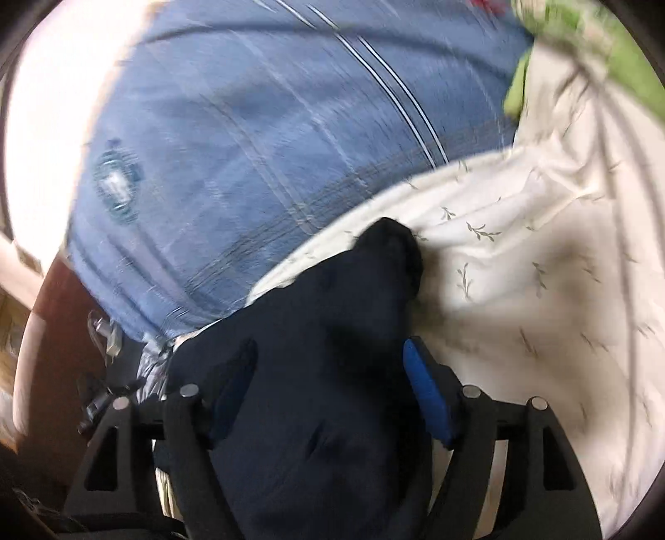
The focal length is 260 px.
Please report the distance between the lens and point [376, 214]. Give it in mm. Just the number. 253
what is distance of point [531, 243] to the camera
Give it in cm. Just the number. 14.4
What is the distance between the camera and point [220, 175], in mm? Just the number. 278
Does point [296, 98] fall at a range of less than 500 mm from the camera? yes
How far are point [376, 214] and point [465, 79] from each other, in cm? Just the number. 17.6
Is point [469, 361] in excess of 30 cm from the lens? no
